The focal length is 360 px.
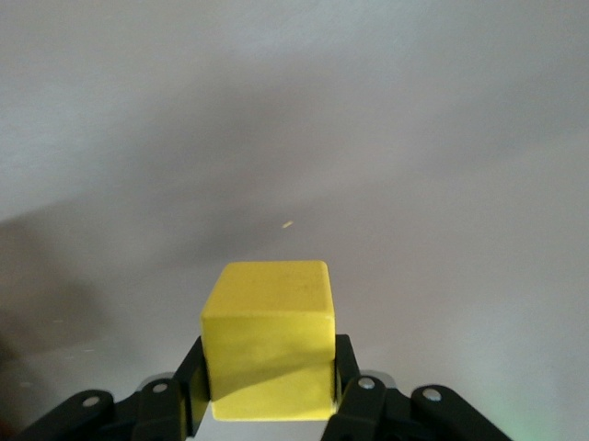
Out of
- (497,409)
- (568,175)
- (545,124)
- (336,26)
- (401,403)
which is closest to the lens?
(401,403)

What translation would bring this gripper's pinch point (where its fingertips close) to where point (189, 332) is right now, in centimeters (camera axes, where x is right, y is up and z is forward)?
(-12.2, -7.7, 27.5)

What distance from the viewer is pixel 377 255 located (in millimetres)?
385

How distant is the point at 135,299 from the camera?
1.369 ft

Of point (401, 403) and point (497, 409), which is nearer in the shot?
point (401, 403)

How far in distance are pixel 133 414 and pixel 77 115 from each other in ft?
1.004

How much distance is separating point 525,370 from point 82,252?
0.562 meters

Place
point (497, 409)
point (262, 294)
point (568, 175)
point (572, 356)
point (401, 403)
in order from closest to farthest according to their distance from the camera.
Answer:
point (401, 403), point (262, 294), point (568, 175), point (572, 356), point (497, 409)

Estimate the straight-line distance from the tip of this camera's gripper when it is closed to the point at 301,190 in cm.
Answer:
21.0

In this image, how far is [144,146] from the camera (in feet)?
1.102

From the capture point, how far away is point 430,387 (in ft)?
0.358

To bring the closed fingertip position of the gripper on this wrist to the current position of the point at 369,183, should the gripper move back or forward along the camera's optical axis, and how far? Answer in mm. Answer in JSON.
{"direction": "forward", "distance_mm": 185}

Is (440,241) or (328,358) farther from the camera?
(440,241)

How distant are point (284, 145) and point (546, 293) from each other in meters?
0.341

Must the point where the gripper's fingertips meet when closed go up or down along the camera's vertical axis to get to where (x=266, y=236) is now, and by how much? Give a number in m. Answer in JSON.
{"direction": "up", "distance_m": 0.044}

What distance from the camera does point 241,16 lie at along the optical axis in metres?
0.287

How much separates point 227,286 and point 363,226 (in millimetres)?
242

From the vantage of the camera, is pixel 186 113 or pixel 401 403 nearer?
pixel 401 403

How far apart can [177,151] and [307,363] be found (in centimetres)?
26.7

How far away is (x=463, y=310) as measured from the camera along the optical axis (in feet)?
1.369

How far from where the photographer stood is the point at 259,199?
14.11 inches

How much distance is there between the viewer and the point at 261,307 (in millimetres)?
129

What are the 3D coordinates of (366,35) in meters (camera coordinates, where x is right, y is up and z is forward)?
(0.058, 0.154, 0.291)

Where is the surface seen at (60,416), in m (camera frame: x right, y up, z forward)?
(-0.066, -0.055, 0.099)

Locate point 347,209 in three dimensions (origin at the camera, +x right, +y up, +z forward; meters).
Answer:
(0.051, 0.012, 0.361)

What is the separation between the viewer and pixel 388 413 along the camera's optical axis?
10.6 centimetres

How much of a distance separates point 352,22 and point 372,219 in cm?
18.1
